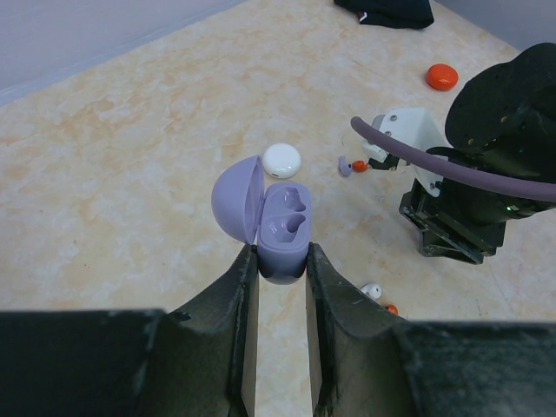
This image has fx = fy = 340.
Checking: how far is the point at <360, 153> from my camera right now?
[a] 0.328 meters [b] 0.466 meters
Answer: [b] 0.466 meters
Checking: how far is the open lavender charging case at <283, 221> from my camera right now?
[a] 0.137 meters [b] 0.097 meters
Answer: [a] 0.137 meters
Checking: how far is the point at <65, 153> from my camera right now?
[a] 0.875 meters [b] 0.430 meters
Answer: [b] 0.430 meters
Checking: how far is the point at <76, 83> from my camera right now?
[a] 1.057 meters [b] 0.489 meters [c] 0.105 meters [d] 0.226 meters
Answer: [b] 0.489 meters
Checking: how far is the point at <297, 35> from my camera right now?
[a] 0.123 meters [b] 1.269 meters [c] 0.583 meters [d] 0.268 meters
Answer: [c] 0.583 meters
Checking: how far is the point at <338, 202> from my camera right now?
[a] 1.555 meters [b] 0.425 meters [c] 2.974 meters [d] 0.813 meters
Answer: [b] 0.425 meters
